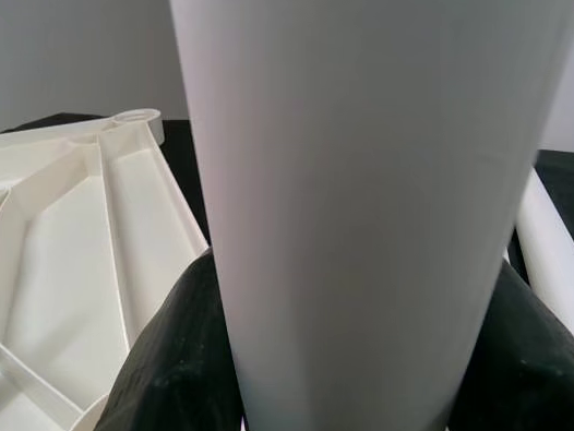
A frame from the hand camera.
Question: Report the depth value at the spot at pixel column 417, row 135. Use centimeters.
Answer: 4.9 cm

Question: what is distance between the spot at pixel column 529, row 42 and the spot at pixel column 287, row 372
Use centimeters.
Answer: 4.8 cm

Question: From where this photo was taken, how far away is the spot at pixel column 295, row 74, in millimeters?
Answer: 47 mm

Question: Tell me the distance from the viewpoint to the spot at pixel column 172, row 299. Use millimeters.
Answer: 65 mm

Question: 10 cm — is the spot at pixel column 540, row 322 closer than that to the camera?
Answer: yes

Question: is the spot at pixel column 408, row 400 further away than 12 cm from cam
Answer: no

